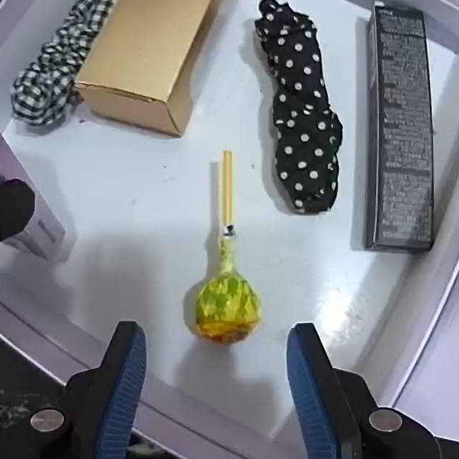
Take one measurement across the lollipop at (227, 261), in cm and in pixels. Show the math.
Actual span ≈ 8.4 cm
Edge pixels: (227, 150), (227, 343)
Span in pixels = 343 − 150 = 193 px
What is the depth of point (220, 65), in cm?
21.4
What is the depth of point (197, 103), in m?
0.211
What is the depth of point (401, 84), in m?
0.181
